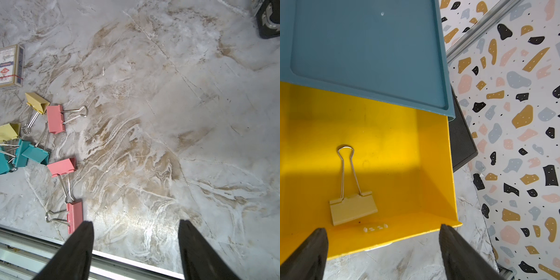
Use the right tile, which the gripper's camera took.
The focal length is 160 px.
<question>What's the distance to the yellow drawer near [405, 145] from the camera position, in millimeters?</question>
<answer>217 millimeters</answer>
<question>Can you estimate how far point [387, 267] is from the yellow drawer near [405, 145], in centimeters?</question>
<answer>27.1 centimeters</answer>
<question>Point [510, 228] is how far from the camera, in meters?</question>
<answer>0.574 meters</answer>
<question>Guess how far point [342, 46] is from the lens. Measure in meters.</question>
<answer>0.128 meters</answer>
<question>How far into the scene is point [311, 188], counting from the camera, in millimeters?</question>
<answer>138 millimeters</answer>
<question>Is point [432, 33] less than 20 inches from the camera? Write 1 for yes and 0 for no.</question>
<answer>1</answer>
